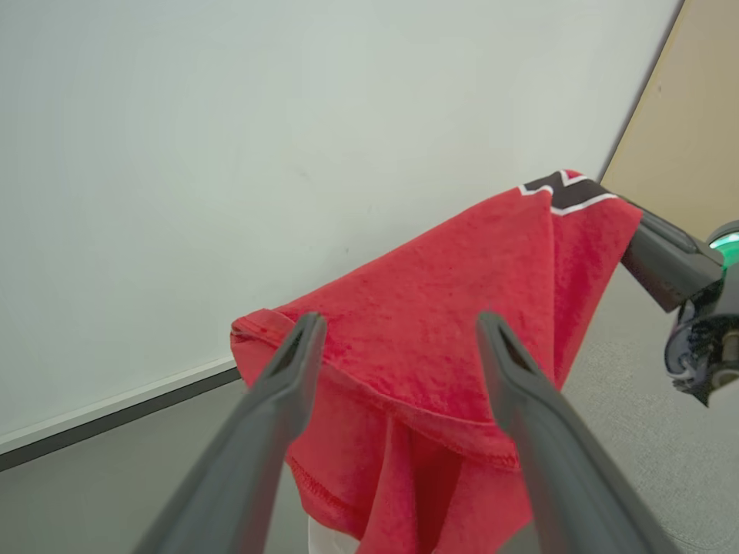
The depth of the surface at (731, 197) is 96.8cm.
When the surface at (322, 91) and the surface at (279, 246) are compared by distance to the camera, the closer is the surface at (322, 91).
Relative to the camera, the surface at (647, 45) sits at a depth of 113.2cm.
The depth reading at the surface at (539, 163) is 118.6cm.
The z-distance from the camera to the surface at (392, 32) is 64.9cm.
